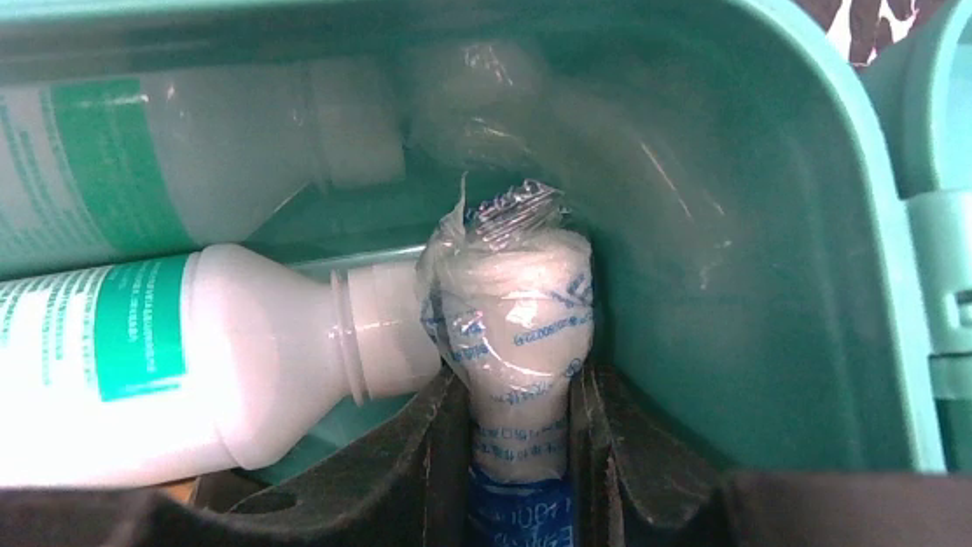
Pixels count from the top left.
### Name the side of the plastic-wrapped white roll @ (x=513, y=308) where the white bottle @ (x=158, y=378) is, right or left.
left

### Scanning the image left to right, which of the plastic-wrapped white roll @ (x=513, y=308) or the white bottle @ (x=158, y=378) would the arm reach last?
the plastic-wrapped white roll

